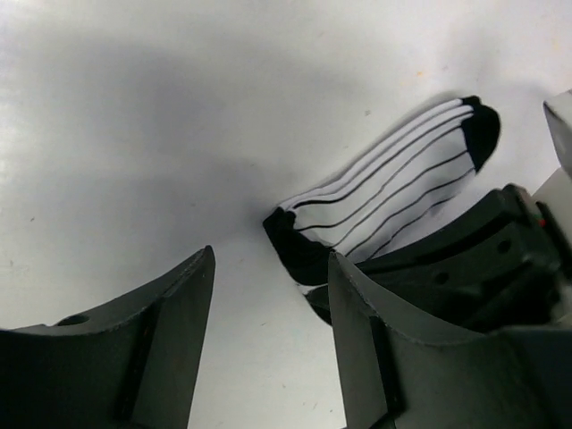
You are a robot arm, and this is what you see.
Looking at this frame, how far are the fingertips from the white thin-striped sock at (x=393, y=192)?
12.2 centimetres
